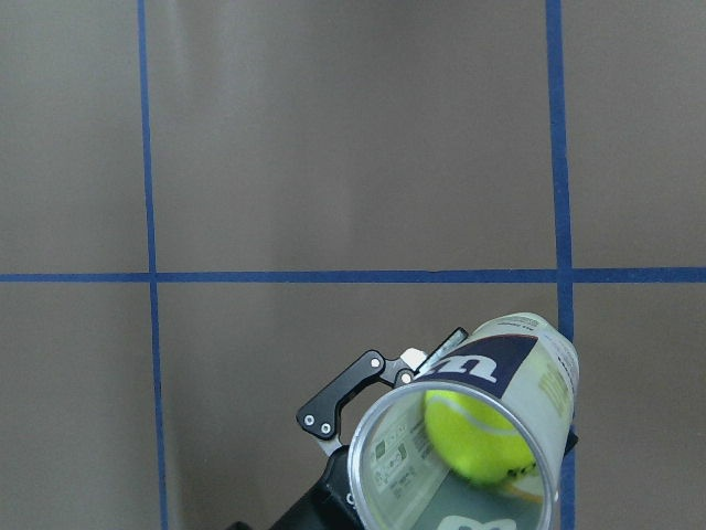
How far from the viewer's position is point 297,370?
1.511 ft

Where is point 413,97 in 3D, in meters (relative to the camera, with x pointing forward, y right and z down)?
(0.401, 0.047, -0.130)

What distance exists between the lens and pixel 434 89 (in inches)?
15.49

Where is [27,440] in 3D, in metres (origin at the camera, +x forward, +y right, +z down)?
(0.644, -0.415, 0.225)

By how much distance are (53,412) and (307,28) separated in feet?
1.75

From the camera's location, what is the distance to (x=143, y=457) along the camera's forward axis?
553 mm

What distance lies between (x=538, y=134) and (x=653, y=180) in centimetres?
8.0

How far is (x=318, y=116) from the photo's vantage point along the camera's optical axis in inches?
17.28

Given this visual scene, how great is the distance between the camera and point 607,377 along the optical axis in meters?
0.35

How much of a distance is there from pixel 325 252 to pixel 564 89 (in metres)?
0.22

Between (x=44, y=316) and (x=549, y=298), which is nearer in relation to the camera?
(x=549, y=298)

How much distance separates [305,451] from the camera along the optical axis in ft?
1.51

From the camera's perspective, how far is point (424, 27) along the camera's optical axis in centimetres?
39.4

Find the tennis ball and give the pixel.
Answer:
(473, 432)

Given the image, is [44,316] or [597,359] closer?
[597,359]

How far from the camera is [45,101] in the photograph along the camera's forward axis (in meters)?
0.60

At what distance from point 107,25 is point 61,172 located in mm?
174

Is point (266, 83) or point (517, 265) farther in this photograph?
point (266, 83)
